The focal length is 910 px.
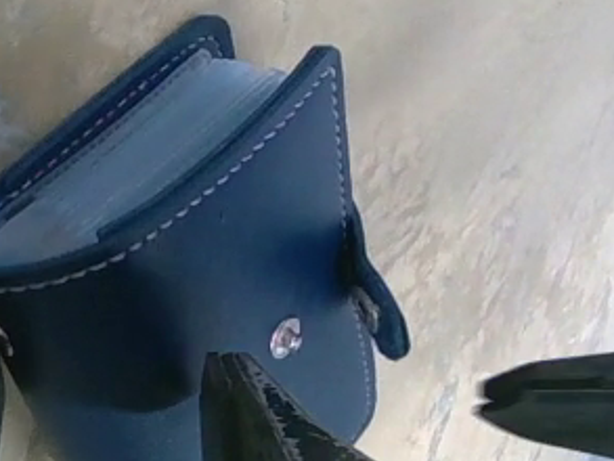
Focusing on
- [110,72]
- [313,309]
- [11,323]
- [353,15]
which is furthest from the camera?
[353,15]

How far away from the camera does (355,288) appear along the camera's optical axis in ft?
0.612

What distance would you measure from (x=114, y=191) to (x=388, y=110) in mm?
132

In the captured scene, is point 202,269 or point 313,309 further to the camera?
point 313,309

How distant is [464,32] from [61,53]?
0.169 m

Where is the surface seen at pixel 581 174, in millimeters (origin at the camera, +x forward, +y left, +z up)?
(460, -128, 27)

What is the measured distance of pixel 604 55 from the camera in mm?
430

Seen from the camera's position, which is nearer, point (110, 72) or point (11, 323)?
point (11, 323)

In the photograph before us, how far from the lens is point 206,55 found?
0.168 metres

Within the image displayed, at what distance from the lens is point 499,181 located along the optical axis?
1.171 feet

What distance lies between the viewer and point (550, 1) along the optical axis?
34.5 centimetres

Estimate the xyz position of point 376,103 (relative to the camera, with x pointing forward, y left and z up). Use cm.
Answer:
(24.9, -1.7, 3.4)

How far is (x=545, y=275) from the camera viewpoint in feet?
1.510

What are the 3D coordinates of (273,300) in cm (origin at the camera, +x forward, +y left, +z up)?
(16.6, 0.7, -1.3)

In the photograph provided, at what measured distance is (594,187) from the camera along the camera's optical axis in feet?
1.606

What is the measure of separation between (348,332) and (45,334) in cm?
7.7

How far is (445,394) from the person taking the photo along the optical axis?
15.07 inches

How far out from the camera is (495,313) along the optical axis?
405 millimetres

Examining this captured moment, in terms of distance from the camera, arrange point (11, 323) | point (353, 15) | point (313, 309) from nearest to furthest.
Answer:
point (11, 323) → point (313, 309) → point (353, 15)

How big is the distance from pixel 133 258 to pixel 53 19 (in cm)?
4.1

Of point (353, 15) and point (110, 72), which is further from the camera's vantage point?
point (353, 15)

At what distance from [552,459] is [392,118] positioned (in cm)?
42.4
